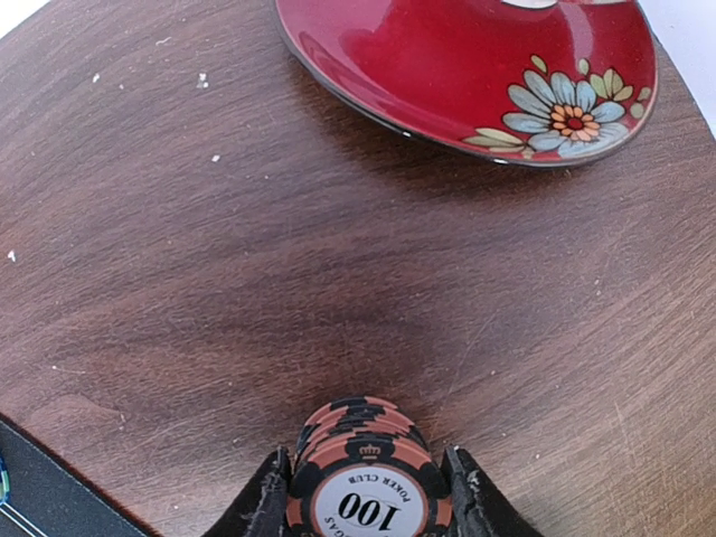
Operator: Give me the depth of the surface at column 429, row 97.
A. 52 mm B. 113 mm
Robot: B
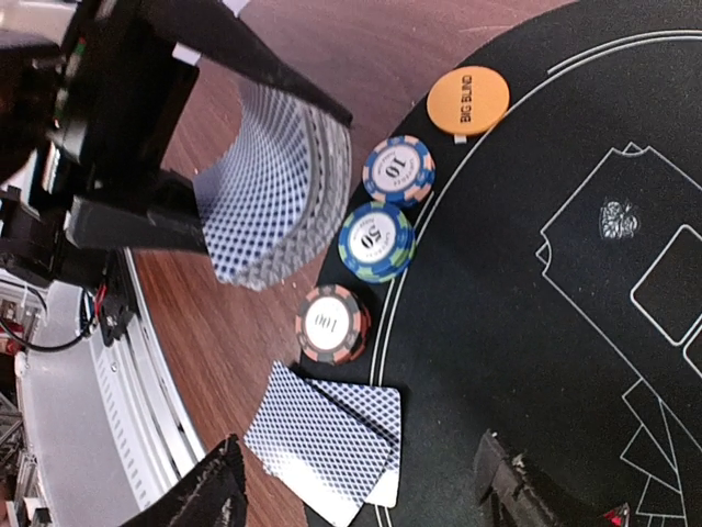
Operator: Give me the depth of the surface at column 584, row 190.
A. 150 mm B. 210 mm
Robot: A
